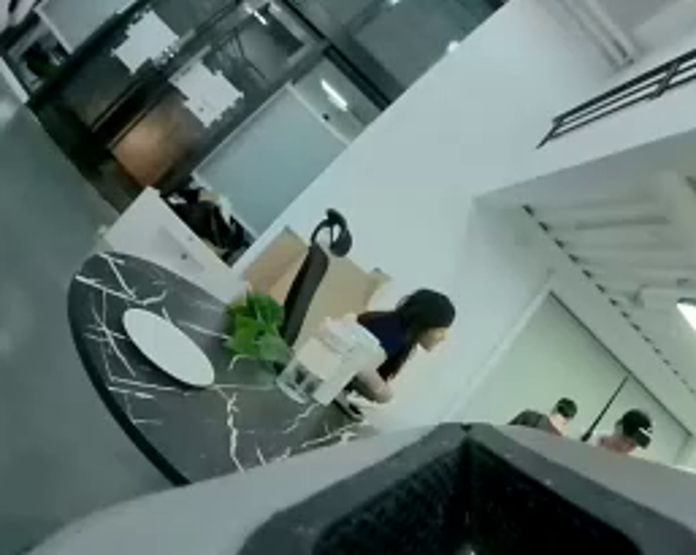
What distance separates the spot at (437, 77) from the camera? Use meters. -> 3.59m
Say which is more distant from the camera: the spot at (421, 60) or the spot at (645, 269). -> the spot at (421, 60)
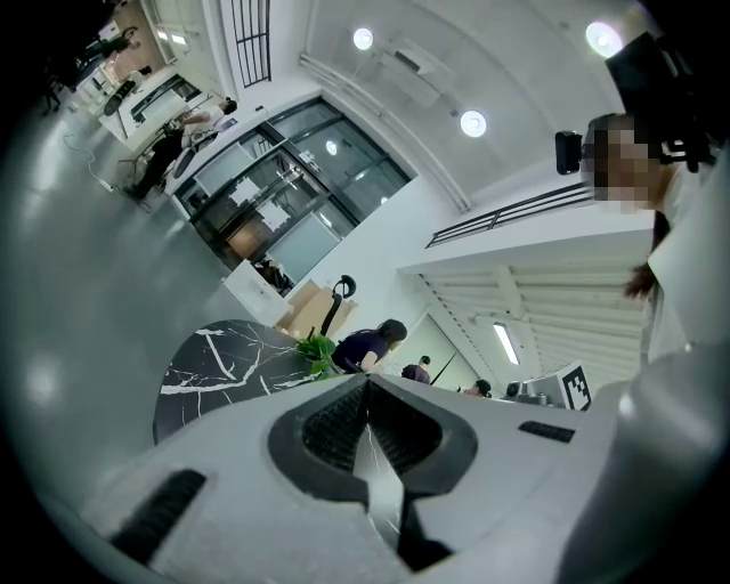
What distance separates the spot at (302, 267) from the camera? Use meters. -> 3.26m
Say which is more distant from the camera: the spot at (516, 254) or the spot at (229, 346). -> the spot at (516, 254)
